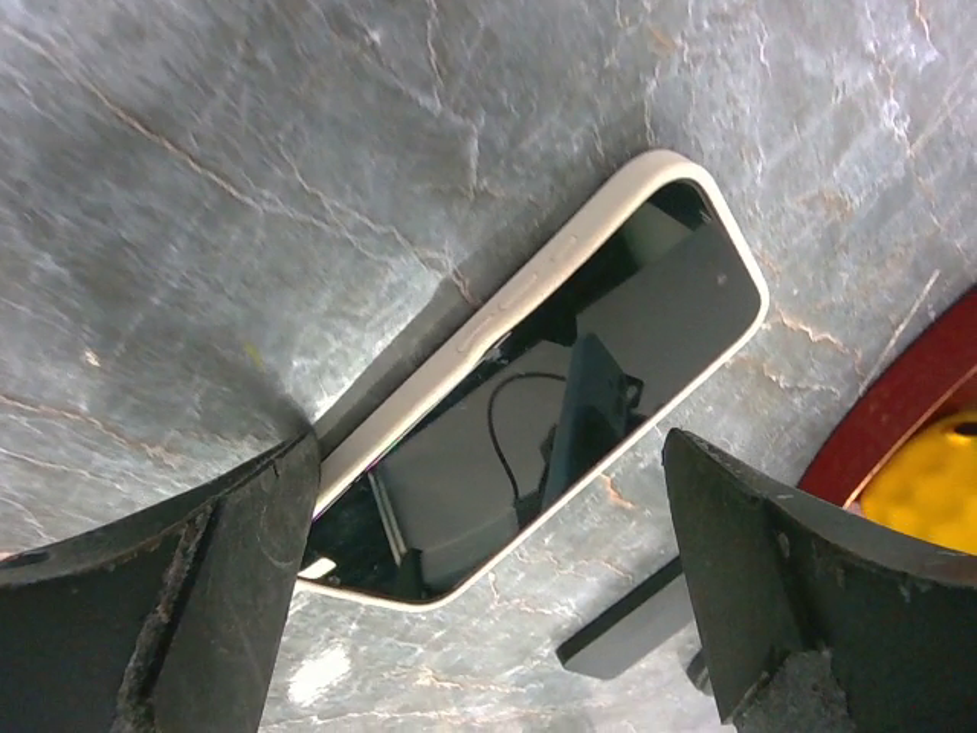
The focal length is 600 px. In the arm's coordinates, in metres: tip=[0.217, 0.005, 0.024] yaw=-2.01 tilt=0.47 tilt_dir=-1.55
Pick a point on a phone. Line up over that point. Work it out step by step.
Phone: at (646, 290)
Spot straight below the gripper: (473, 415)
Gap right in the picture ≈ 0.049 m
Gap up in the picture ≈ 0.027 m
Picture right, in the arm's axes = (cos(yaw), sin(yaw)) = (cos(-2.01), sin(-2.01)) = (-0.425, -0.905)
Picture up, in the arm's axes = (-sin(yaw), cos(yaw)) = (0.905, -0.425)
Move = gap right * picture right + gap up * picture up = 0.049 * (-0.425, -0.905) + 0.027 * (0.905, -0.425) = (0.004, -0.056) m
New position = tip + move = (0.217, 0.005) + (0.004, -0.056) = (0.221, -0.051) m
Distance to move = sqrt(0.004^2 + (-0.056)^2) = 0.056 m
Lined up to begin with (within 0.02 m)? 0.056 >= 0.02, so no
